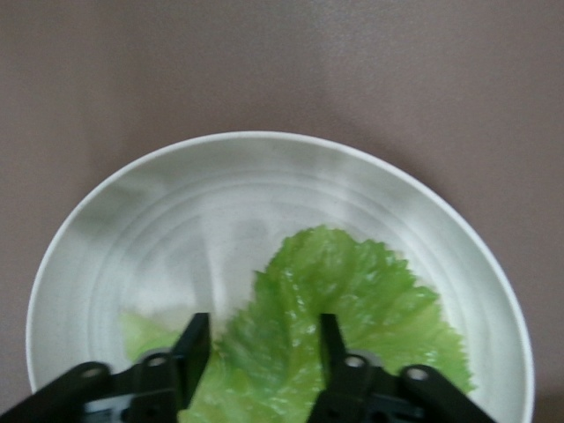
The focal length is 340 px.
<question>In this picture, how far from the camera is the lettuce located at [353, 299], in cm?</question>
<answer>15.1 cm</answer>
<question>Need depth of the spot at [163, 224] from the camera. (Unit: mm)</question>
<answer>161 mm</answer>
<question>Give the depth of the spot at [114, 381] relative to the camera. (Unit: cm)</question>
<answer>11.2 cm</answer>
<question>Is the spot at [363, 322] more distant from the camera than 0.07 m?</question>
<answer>Yes</answer>
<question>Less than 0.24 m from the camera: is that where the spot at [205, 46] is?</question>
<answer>Yes</answer>
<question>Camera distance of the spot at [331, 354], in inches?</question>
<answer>4.9 in</answer>
